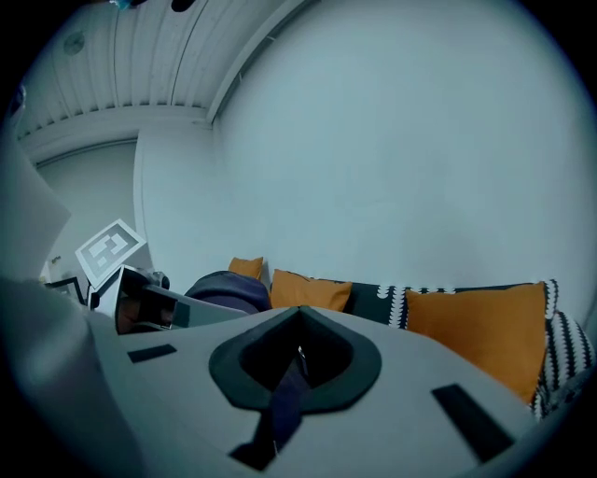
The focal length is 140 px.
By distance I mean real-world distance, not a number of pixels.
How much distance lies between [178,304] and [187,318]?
0.58 inches

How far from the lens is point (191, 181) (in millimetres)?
1398

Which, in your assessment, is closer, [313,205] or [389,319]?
[389,319]

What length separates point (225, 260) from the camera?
161.3cm

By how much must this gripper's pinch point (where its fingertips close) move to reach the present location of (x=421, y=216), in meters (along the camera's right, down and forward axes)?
(0.461, -0.132, 0.325)

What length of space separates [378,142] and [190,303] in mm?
724

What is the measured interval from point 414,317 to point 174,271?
1.959 m

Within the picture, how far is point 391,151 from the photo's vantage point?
45.4 centimetres

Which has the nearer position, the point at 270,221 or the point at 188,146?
the point at 270,221

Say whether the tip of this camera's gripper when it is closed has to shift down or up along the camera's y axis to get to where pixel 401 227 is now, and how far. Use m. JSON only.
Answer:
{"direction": "up", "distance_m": 0.092}

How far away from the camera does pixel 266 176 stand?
100.5 cm

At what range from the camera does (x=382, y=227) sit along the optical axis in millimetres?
543

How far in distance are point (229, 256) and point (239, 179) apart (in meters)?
0.934

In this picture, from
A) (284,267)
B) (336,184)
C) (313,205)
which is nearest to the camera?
(336,184)

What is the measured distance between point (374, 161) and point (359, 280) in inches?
21.66

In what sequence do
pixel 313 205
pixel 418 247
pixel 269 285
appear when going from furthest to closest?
pixel 269 285 > pixel 313 205 > pixel 418 247

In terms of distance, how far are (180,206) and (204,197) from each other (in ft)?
1.016

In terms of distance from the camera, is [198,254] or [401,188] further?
[198,254]

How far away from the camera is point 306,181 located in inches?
30.29

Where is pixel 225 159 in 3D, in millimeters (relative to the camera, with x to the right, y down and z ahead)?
(-899, -937, 1449)

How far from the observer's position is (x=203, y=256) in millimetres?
1452

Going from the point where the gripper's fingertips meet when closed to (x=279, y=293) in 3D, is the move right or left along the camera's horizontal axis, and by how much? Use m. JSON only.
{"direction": "left", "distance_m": 0.112}

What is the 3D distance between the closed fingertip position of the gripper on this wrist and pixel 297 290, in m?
0.616

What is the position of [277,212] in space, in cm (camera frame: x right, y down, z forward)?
(-16.1, -17.6, 98.0)

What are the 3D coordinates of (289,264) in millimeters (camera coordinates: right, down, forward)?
(-75, 195, 986)

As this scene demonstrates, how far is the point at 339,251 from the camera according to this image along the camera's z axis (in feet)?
2.316

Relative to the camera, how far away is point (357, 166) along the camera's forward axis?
56.4cm
